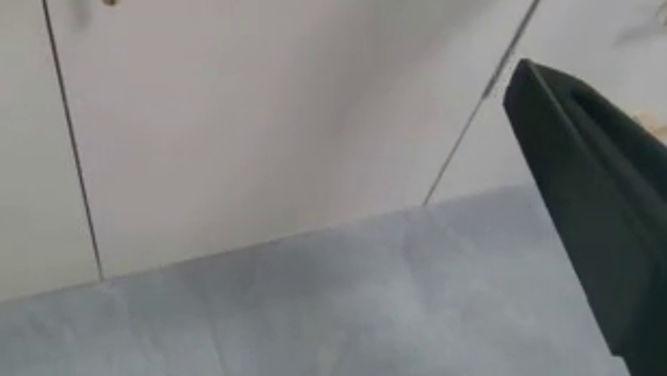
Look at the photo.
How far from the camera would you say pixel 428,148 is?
approximately 75.8 centimetres
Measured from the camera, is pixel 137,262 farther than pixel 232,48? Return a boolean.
true
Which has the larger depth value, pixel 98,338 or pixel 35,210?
pixel 98,338
